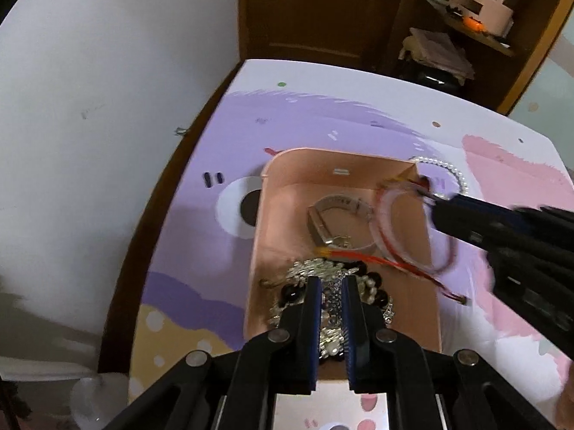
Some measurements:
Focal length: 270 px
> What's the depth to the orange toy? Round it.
Its depth is about 61 cm.
